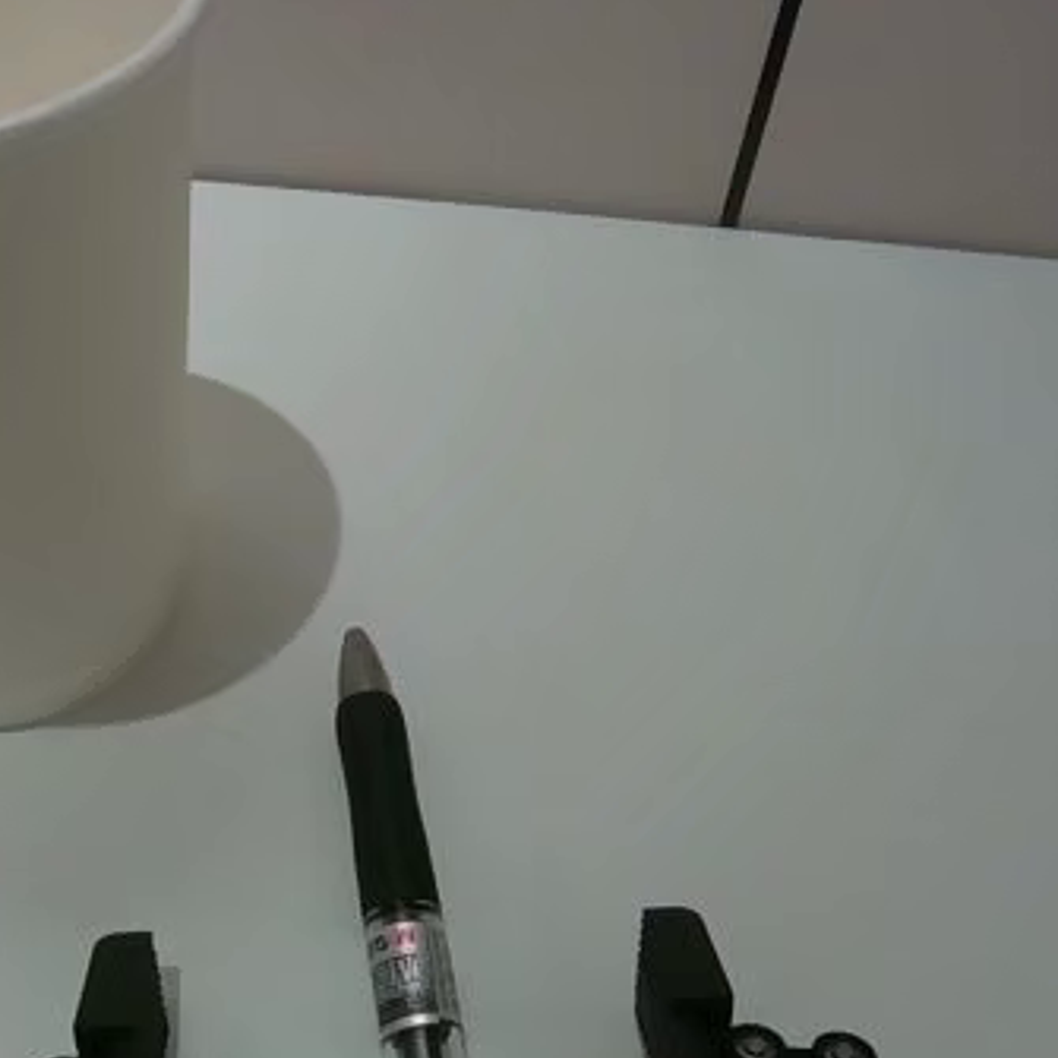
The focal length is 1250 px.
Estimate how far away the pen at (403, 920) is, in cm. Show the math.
Real size ≈ 1.1 cm
Endpoints: (365, 927), (440, 915)
Size in the image = √((440 - 365)² + (927 - 915)²) = 76 px
Depth = focal length · real size / size in the image = 1250 · 1.1 / 76 = 18.1 cm
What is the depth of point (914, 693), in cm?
22.0
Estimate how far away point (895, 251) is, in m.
0.30
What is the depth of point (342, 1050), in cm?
18.7
